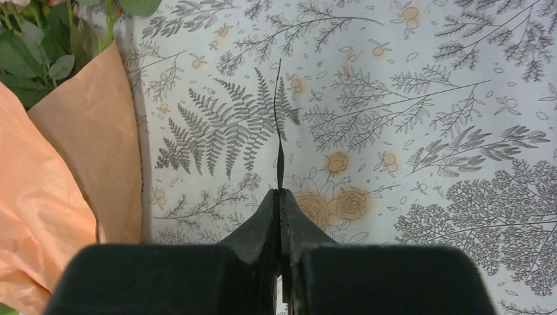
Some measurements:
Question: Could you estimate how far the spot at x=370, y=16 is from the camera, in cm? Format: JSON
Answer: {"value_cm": 25.6}

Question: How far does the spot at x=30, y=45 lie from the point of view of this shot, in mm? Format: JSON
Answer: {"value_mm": 272}

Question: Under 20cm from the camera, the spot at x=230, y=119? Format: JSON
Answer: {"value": false}

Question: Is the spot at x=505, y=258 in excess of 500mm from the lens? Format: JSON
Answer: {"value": false}

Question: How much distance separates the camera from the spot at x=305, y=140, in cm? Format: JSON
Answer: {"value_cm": 26.4}

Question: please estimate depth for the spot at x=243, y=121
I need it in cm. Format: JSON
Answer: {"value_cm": 27.7}

